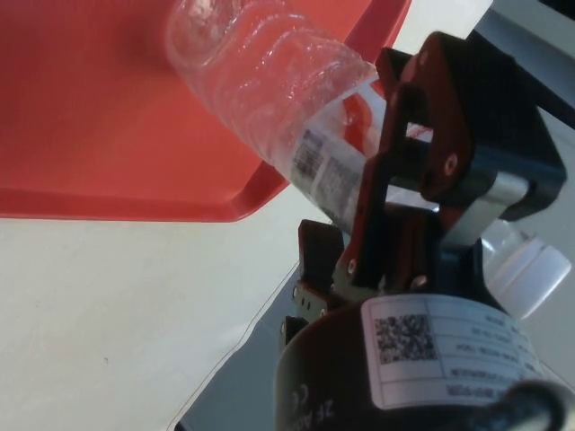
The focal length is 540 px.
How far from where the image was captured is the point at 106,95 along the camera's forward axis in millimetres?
295

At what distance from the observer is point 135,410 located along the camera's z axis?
25.50 inches

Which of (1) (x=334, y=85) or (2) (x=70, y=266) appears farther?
(2) (x=70, y=266)

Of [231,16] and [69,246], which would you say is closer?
[231,16]

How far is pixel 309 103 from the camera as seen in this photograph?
0.239m

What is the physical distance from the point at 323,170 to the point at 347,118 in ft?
0.081

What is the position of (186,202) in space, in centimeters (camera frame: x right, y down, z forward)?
(-7.9, -1.7, 42.2)

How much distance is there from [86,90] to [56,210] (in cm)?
7.1

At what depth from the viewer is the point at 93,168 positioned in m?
0.324

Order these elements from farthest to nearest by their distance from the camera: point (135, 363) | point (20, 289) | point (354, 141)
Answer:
point (135, 363)
point (20, 289)
point (354, 141)

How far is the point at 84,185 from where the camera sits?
328mm

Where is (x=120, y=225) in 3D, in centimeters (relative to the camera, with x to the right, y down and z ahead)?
(-11.8, 0.1, 38.6)

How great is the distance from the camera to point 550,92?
3.814 feet

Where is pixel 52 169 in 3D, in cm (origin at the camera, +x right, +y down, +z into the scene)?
(-13.0, -3.1, 30.2)

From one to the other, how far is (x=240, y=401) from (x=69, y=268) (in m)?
1.218

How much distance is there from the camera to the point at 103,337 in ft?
1.559

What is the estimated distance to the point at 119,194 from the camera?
35.8 cm

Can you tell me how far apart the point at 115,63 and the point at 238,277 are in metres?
0.351

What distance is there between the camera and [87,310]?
1.404ft

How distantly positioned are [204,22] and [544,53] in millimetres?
1207

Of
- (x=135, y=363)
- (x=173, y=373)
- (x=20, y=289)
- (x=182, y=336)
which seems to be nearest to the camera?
(x=20, y=289)

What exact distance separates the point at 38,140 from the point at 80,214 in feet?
0.182
